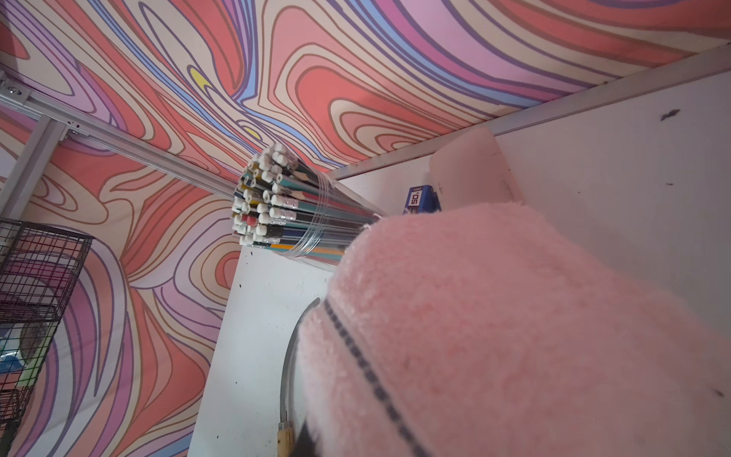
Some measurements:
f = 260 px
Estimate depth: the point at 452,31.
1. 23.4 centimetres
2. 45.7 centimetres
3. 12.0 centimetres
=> 1
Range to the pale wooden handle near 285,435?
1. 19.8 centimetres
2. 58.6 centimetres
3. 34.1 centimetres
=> 3
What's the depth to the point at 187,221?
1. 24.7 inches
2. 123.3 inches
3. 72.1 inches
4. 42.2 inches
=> 1
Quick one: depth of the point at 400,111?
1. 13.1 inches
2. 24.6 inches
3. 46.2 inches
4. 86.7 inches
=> 1
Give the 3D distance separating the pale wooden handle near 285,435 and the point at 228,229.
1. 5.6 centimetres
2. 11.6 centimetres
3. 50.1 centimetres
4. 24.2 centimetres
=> 3
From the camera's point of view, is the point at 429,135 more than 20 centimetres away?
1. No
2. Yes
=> 2
